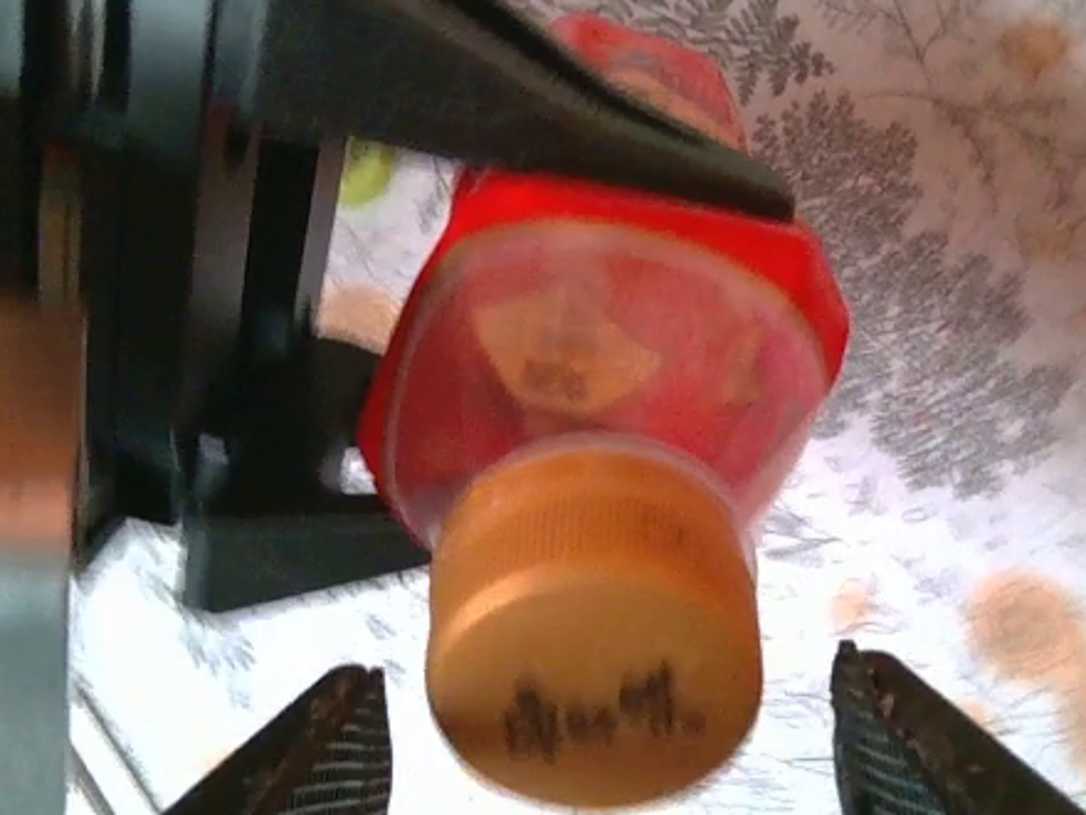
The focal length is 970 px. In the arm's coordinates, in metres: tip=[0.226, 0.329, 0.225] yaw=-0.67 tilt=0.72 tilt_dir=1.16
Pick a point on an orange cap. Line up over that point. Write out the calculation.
Orange cap: at (588, 631)
Going straight down, the gripper lands at: (611, 703)
Offset right in the picture ~ 0.002 m
Offset up in the picture ~ 0.008 m
Picture right, in the arm's axes = (cos(yaw), sin(yaw)) = (cos(-0.67), sin(-0.67)) = (0.784, -0.621)
Picture up, in the arm's axes = (-sin(yaw), cos(yaw)) = (0.621, 0.784)
Move = offset right * picture right + offset up * picture up = 0.002 * (0.784, -0.621) + 0.008 * (0.621, 0.784) = (0.007, 0.005) m
Target = tip + move = (0.226, 0.329) + (0.007, 0.005) = (0.233, 0.334) m
Distance to move = sqrt(0.007**2 + 0.005**2) = 0.009 m
Lined up before moving (within 0.02 m)? 0.009 < 0.02, so yes
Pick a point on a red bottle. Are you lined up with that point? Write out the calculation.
Red bottle: at (615, 337)
Going straight down, the gripper lands at: (611, 703)
Offset right in the picture ~ 0.000 m
Offset up in the picture ~ 0.041 m
Picture right, in the arm's axes = (cos(yaw), sin(yaw)) = (cos(-0.67), sin(-0.67)) = (0.784, -0.621)
Picture up, in the arm's axes = (-sin(yaw), cos(yaw)) = (0.621, 0.784)
Move = offset right * picture right + offset up * picture up = 0.000 * (0.784, -0.621) + 0.041 * (0.621, 0.784) = (0.025, 0.032) m
Target = tip + move = (0.226, 0.329) + (0.025, 0.032) = (0.251, 0.361) m
Distance to move = sqrt(0.025**2 + 0.032**2) = 0.041 m
Lined up (within 0.02 m)? 0.041 >= 0.02, so no
